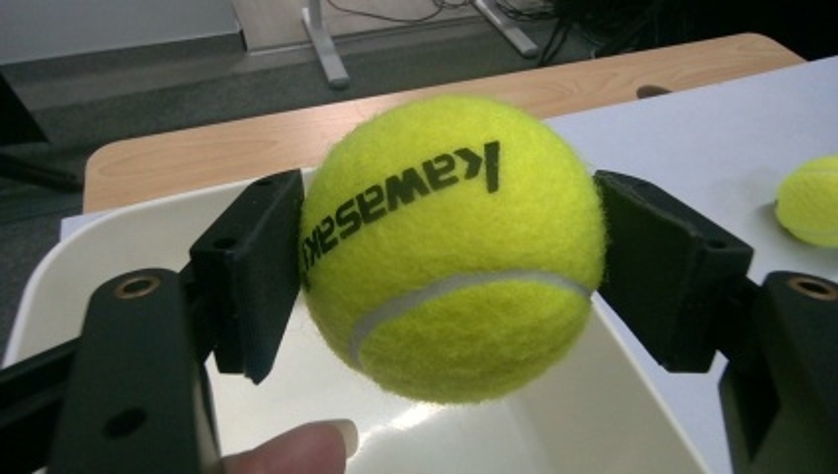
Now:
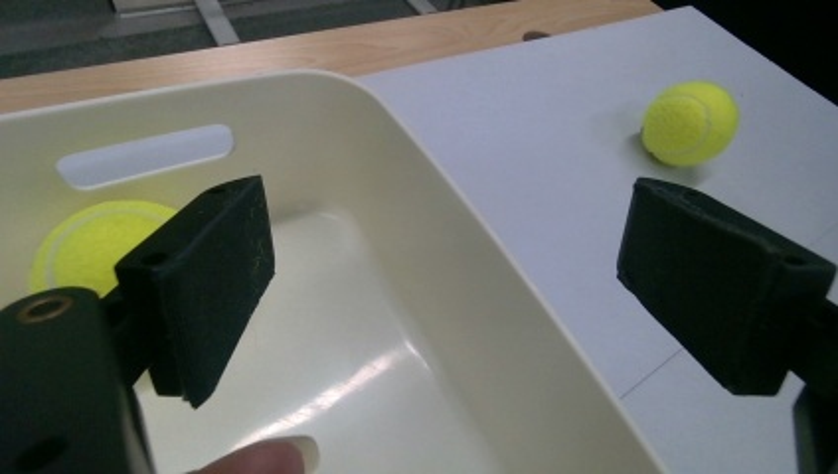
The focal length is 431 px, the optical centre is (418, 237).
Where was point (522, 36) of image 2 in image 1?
[636, 92]
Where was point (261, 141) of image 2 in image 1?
hidden
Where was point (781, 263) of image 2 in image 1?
on the gripper
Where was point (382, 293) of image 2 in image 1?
hidden
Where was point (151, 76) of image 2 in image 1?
[284, 128]
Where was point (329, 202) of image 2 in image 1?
hidden
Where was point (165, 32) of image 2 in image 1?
[284, 68]
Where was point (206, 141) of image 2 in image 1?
hidden
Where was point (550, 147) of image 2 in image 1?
hidden
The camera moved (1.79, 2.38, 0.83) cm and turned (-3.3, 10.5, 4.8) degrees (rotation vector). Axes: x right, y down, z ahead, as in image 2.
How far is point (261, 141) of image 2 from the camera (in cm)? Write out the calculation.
Same point in image 1: hidden, so can't triangulate
Depth by eye ≈ 21.7 cm
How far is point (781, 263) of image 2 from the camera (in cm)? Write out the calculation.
Same point in image 1: it moves with the camera, so can't triangulate
Depth by eye ≈ 6.4 cm
